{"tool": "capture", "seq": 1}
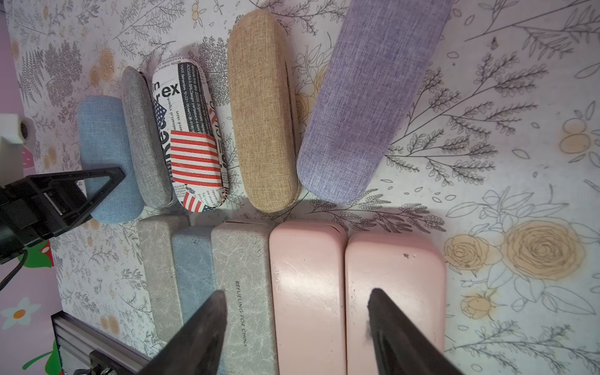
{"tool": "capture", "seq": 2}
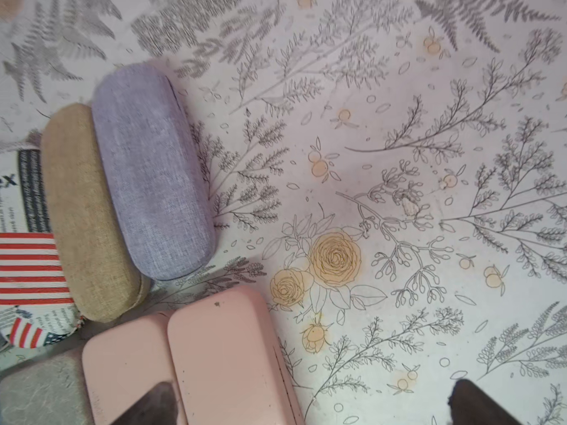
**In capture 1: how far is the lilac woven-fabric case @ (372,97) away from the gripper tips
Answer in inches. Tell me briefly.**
About 5.2in from the lilac woven-fabric case @ (372,97).

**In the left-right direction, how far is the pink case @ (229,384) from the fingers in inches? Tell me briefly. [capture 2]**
Estimate: 2.2in left.

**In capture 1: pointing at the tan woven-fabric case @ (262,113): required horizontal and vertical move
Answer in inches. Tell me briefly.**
Just 1.2in left and 2.3in up.

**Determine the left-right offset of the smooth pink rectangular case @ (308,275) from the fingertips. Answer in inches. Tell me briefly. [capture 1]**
It comes to 0.4in right.

